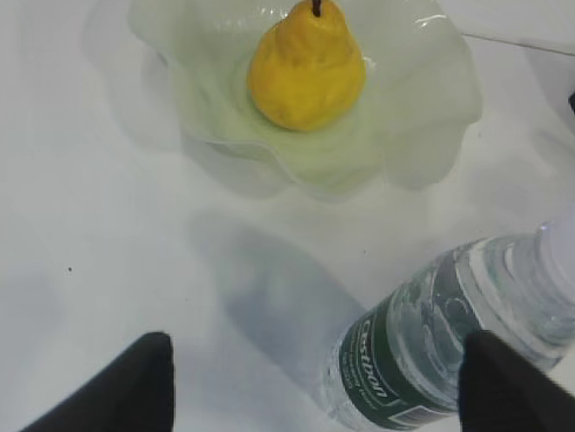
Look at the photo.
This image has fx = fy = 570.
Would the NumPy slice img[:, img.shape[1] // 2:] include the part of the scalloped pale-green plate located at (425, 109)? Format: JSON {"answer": "yes"}
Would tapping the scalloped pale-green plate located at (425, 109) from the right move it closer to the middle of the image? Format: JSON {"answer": "yes"}
